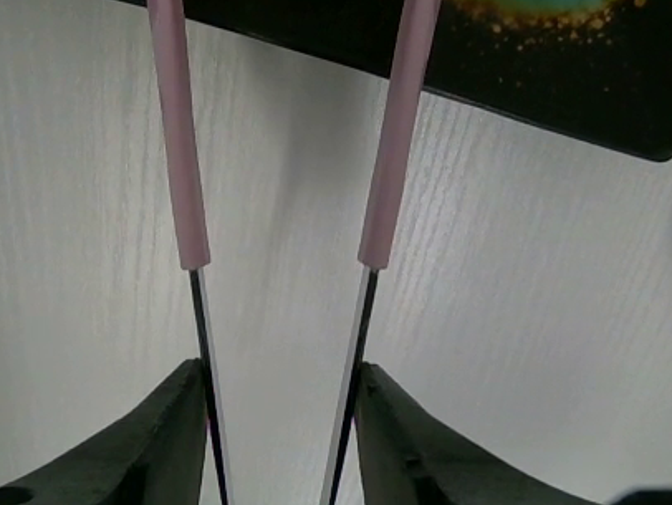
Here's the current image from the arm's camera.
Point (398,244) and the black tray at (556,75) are 69mm apart.
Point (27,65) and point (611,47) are 156mm apart.
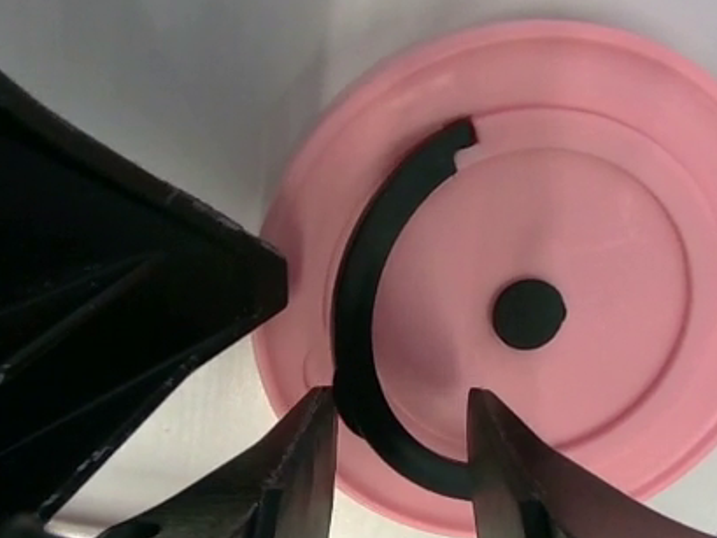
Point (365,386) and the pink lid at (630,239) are 68mm apart.
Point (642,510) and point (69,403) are 83mm apart.
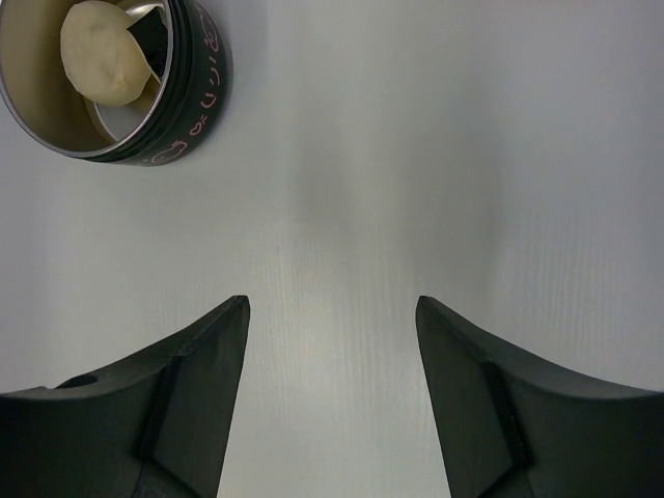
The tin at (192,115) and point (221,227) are 75mm apart.
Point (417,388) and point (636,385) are 123mm apart.
